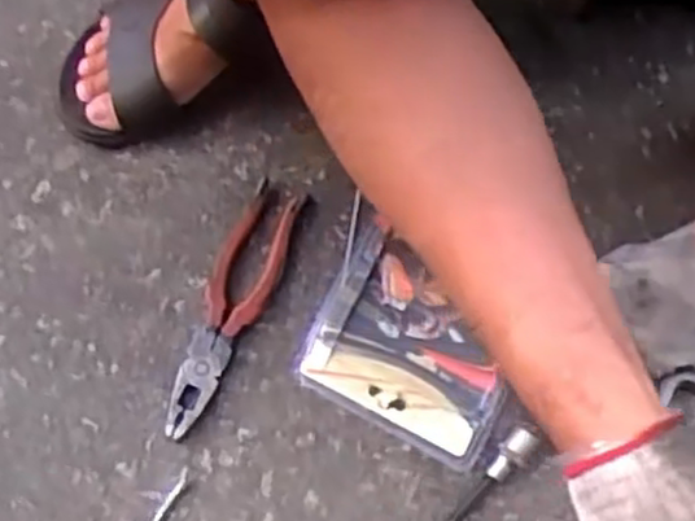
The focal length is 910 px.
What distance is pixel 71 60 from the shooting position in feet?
2.329

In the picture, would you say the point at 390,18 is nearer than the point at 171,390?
Yes

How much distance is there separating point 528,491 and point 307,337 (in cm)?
18.4

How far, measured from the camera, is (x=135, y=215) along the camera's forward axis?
69.3cm

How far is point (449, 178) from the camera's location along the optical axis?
372 millimetres

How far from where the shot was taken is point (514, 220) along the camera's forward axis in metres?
0.369

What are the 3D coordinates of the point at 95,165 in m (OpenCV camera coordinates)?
(-0.197, -0.075, 0.707)

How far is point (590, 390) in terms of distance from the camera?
0.341 m

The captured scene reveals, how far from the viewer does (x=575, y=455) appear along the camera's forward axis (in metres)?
0.353

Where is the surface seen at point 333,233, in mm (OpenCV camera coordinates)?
(-10, -20, 684)

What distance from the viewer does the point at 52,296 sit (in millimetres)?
669

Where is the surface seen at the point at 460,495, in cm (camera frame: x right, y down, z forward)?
(7.7, 16.0, 62.5)

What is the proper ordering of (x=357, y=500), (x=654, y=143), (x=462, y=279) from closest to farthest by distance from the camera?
(x=462, y=279)
(x=357, y=500)
(x=654, y=143)

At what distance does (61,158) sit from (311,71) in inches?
14.65

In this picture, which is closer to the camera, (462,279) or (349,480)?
(462,279)

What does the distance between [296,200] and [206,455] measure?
20.0 centimetres

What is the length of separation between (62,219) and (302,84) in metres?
0.349

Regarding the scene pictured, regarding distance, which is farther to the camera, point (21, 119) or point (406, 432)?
point (21, 119)

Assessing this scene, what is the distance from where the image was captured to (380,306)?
2.163 feet

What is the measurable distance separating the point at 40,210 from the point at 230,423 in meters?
0.226

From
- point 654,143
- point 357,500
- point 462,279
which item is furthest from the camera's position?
point 654,143

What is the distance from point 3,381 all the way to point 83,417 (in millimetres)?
70

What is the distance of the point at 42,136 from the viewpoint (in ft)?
2.342
